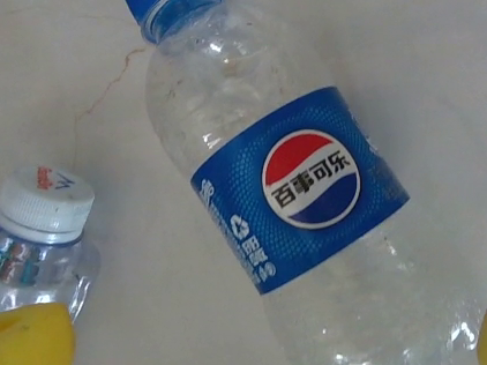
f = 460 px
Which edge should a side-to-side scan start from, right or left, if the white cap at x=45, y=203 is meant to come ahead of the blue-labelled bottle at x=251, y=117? left
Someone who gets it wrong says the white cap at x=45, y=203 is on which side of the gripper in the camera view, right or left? right
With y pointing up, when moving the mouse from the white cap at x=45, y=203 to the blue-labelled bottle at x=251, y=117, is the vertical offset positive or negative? positive
